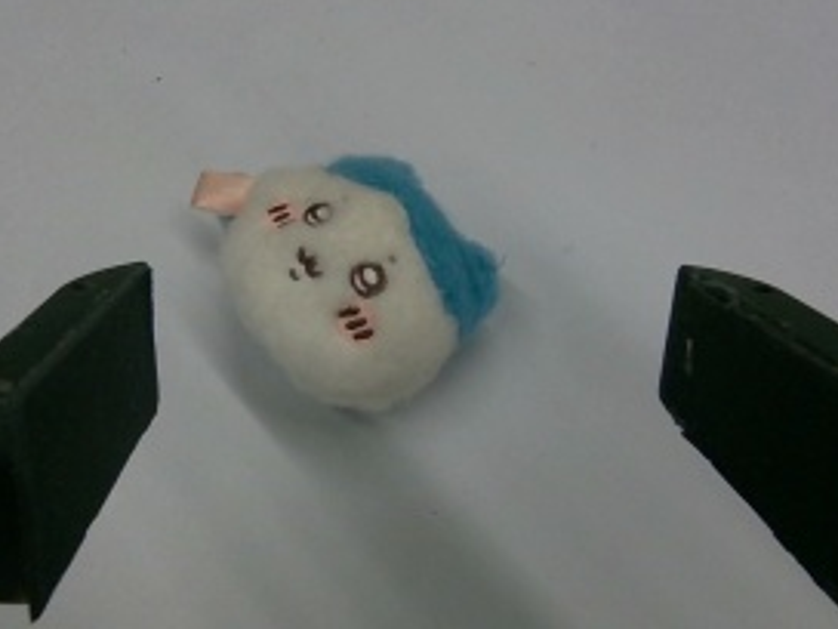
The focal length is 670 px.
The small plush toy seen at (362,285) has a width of 0.063 meters.
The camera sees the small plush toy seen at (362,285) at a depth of 0.141 meters.
